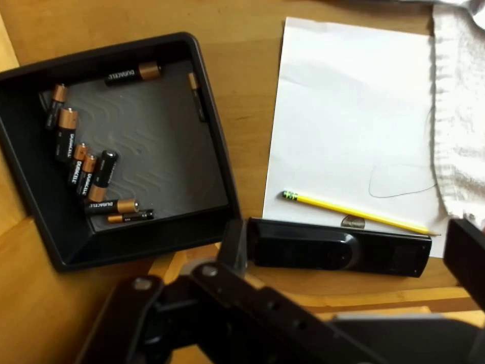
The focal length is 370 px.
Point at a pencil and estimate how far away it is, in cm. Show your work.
Location: (289, 195)
Endpoints: (281, 193), (439, 234)
Apparent span = √((439 - 281)² + (234 - 193)²) = 163 px
Actual span ≈ 17.1 cm
Depth = focal length × actual span / apparent span = 370 × 17.1 / 163 = 38.8 cm
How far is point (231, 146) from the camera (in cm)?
35.7
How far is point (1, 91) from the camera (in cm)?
29.1
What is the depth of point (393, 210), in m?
0.382
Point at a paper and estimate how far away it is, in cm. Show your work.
Location: (351, 159)
Endpoints: (356, 208), (377, 29)
Apparent span = √((377 - 356)² + (208 - 29)²) = 180 px
Actual span ≈ 16.8 cm
Depth = focal length × actual span / apparent span = 370 × 16.8 / 180 = 34.5 cm
